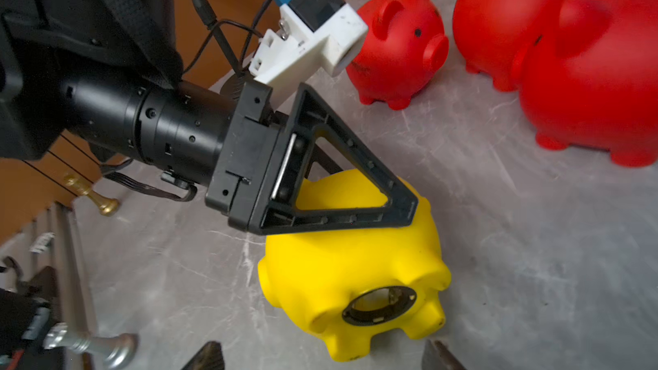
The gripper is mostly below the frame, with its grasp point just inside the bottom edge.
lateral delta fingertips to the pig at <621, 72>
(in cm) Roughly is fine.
right: 18 cm
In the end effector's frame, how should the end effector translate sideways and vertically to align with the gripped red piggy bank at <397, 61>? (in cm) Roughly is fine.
right: 7 cm, up: 8 cm
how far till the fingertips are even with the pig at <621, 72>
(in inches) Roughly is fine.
~5 in
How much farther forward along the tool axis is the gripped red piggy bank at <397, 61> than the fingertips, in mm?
~251 mm
